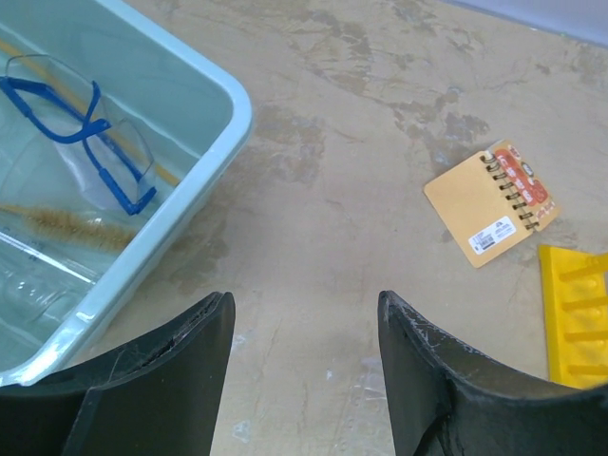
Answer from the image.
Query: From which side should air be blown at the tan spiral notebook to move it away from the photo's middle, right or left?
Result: left
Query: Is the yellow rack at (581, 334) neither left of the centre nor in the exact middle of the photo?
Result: yes
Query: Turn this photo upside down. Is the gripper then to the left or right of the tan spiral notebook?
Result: right
